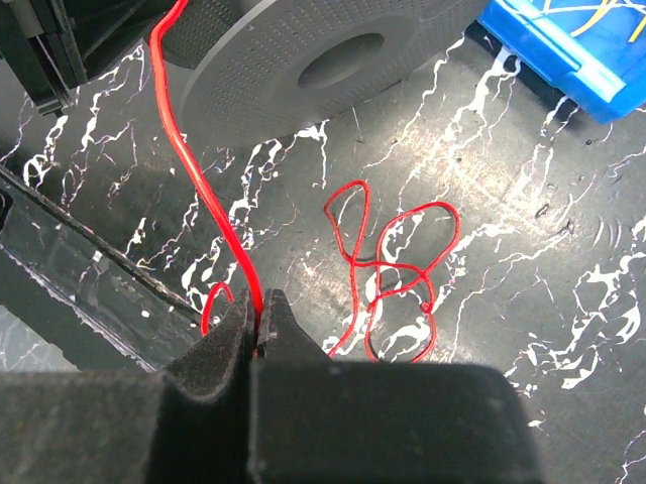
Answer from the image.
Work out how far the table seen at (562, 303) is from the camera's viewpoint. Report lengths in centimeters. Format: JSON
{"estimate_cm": 34.4}
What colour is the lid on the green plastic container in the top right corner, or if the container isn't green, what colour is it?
Blue
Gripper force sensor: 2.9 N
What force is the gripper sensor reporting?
2.9 N
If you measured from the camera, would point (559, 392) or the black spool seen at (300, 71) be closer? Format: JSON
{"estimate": "black spool seen at (300, 71)"}
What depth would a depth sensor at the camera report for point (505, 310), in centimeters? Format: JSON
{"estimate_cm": 35.2}
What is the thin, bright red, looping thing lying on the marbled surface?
It is a length of red wire or cord.
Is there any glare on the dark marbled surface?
Yes, a bright patch of reflected light shows on the surface towards the upper right.
